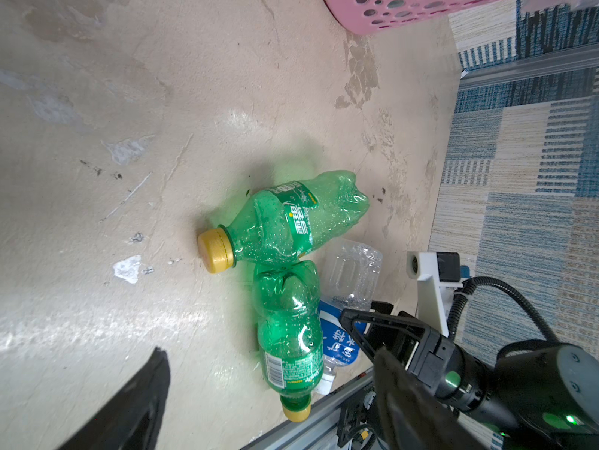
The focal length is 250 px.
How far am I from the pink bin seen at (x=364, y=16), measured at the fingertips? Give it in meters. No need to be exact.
Approx. 0.31 m

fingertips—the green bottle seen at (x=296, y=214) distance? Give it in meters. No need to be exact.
Approx. 0.12 m

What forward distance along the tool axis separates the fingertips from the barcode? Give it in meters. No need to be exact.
Approx. 0.08 m

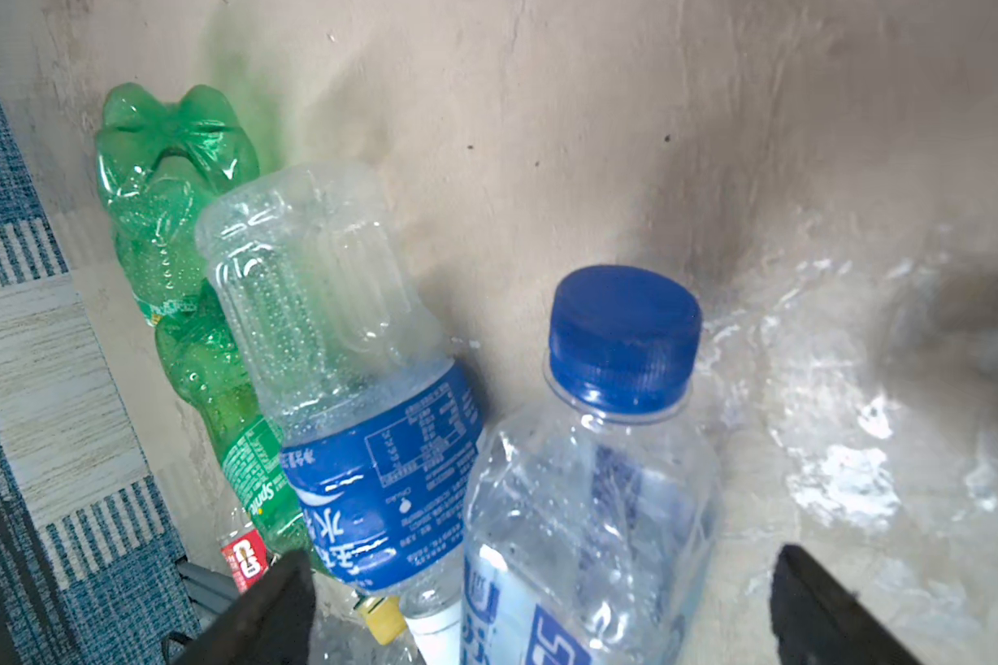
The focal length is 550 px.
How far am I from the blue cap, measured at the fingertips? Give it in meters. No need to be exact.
Approx. 0.05 m

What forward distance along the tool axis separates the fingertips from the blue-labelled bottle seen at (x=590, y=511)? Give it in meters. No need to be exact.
Approx. 0.02 m

